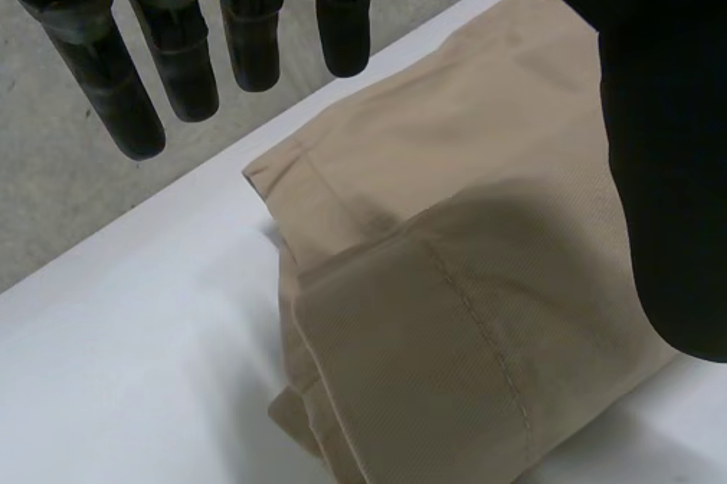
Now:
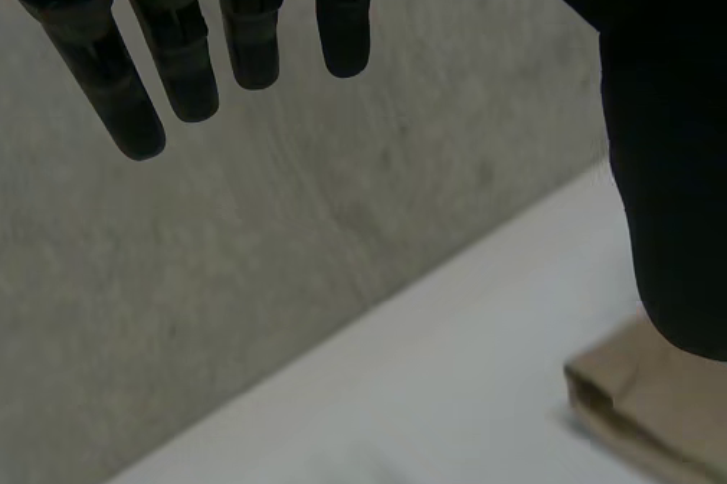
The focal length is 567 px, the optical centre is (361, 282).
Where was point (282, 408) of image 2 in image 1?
[212, 186]
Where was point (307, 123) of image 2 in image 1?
out of view
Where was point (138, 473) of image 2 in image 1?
[67, 259]
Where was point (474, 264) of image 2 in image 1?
[413, 44]
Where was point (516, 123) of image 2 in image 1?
out of view
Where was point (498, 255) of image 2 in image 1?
[439, 32]
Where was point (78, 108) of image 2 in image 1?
out of view
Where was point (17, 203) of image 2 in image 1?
out of view
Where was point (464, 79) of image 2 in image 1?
out of view
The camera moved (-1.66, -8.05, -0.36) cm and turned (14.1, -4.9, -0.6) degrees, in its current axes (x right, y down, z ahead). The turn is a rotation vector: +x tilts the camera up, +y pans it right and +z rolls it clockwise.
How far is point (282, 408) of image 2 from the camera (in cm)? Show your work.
In image 1: (212, 186)
Lens distortion: small
Corrected for the turn = (212, 186) rotated by (-14.1, 4.9, 0.6) degrees = (265, 326)
Shift in y = 326 − 408 = -82 px
Pixels from centre = 326 − 282 = 44 px
Depth = (focal length × move down − pixels from centre × move ahead) / shift = (567 × (-8.05) − 44 × (-0.36)) / (-82) = (-4564.35 − (-15.84)) / (-82) = -4548.51 / (-82) = 55.5 cm
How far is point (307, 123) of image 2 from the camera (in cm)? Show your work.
In image 1: out of view, so can't triangulate
Depth ≈ 63.4 cm
